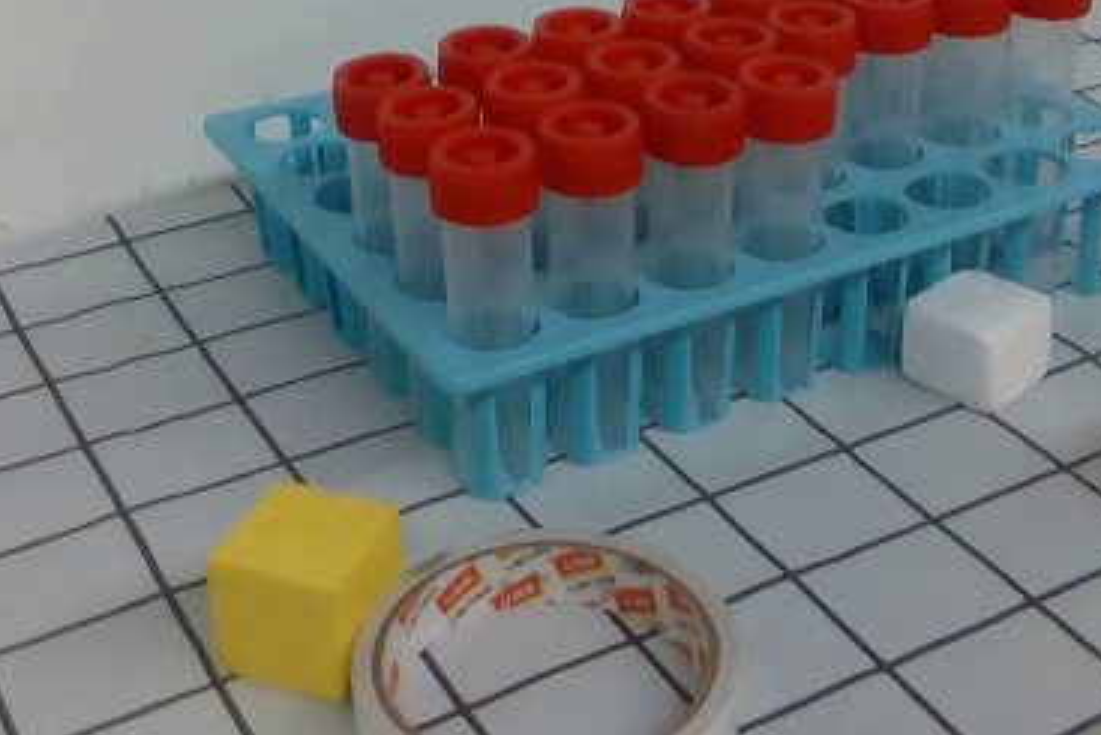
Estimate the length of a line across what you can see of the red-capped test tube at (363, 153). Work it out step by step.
True span ~ 5.2 cm
Edge pixels: (351, 213), (386, 52)
Span in the image = sqrt((386 - 351)**2 + (213 - 52)**2) = 165 px
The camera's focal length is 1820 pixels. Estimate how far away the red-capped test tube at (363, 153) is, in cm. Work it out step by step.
Distance from the camera = focal length * true span / span in the image = 1820 * 5.2 / 165 = 57.4 cm
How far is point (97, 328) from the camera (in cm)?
63.0
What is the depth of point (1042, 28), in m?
0.646
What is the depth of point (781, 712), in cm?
45.0
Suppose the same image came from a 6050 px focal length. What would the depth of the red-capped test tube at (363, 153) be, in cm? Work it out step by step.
Distance from the camera = focal length * true span / span in the image = 6050 * 5.2 / 165 = 190.7 cm
